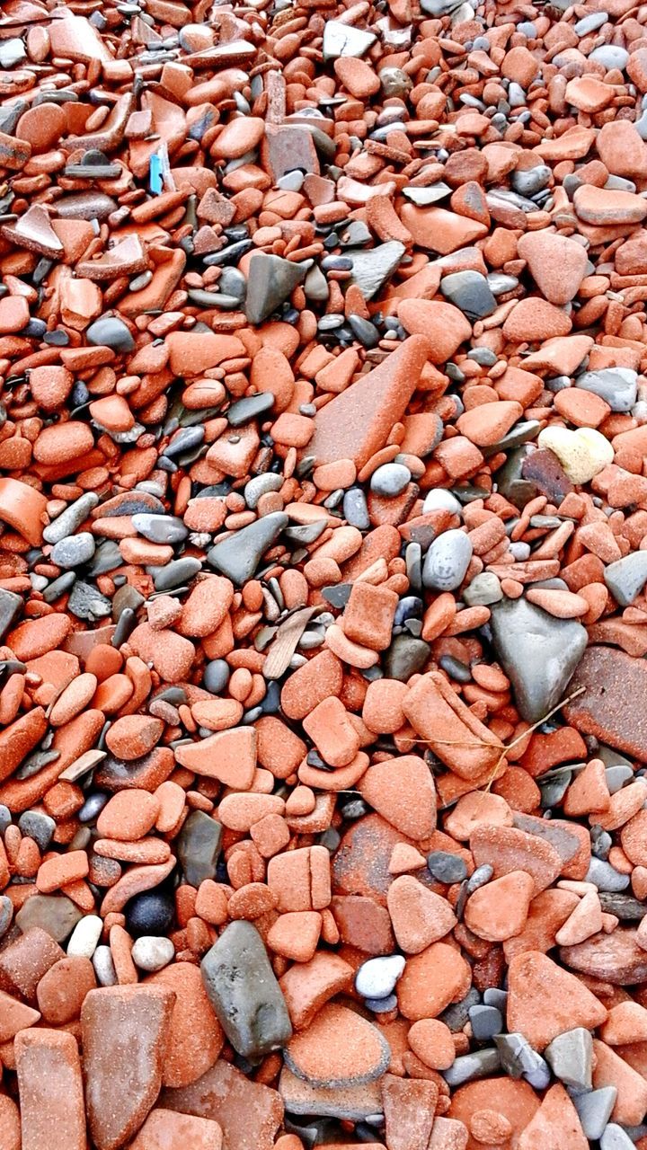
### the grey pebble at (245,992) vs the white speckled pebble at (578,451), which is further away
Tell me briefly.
Probably the white speckled pebble.

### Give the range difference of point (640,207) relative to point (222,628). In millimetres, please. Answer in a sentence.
It's 218 mm farther away.

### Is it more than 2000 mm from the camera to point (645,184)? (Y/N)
N

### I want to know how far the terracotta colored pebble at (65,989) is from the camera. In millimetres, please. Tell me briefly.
Around 657 mm.

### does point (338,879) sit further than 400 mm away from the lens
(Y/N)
Y

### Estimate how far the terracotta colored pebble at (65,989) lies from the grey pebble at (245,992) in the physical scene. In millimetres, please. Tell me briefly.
94 mm or so.

